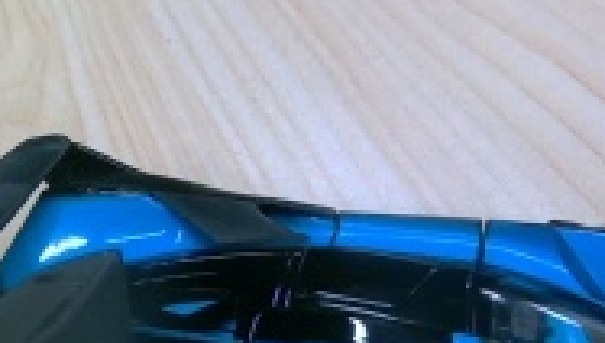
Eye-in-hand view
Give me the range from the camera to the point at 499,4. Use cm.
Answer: 17.8cm
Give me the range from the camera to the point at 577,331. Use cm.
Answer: 9.5cm
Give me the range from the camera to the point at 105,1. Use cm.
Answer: 20.9cm
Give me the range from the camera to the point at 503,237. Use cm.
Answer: 10.6cm
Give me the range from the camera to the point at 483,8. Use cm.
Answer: 17.9cm
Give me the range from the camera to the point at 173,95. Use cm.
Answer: 17.9cm
